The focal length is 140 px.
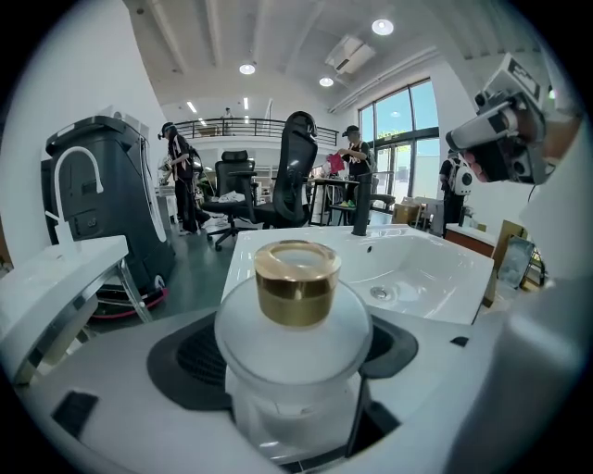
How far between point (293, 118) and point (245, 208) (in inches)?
29.19

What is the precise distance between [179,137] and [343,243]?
2207mm

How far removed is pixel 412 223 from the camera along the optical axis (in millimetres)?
2809

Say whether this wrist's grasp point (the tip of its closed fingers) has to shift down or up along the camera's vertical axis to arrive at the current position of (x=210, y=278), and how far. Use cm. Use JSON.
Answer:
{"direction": "down", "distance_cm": 23.6}

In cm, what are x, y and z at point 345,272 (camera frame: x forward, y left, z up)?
(36.8, -13.9, -9.8)

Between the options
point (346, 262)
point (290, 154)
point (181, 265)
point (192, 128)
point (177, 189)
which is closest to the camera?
point (346, 262)

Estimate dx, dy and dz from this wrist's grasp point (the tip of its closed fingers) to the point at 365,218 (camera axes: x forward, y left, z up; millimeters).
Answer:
(272, -200, 107)

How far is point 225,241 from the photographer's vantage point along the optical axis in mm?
1526

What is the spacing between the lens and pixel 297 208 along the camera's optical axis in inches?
39.79

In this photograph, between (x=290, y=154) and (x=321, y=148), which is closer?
(x=290, y=154)

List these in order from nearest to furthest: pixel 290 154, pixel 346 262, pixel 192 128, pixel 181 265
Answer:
pixel 346 262
pixel 290 154
pixel 181 265
pixel 192 128

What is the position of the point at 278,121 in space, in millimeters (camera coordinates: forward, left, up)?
(4555, 643, 4568)

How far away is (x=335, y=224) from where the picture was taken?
2463 mm

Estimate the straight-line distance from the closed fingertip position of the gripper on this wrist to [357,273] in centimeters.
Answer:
32.6

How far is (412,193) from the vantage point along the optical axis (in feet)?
11.163

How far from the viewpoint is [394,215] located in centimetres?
314.4

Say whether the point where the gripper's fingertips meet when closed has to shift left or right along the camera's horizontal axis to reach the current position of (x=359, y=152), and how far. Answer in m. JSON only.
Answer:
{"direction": "right", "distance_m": 0.874}

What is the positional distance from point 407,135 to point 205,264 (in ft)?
18.950

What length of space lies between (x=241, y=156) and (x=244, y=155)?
3.9cm

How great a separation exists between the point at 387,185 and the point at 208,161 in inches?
267.12

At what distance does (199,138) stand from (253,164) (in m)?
4.704

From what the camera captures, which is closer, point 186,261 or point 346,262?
point 346,262

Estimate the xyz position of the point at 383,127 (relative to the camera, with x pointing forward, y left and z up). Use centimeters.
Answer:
(375.6, -319.1, 398.8)

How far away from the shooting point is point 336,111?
16.474 ft

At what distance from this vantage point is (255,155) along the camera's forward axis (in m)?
5.083

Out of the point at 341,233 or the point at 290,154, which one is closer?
the point at 341,233

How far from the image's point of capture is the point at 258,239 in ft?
1.099
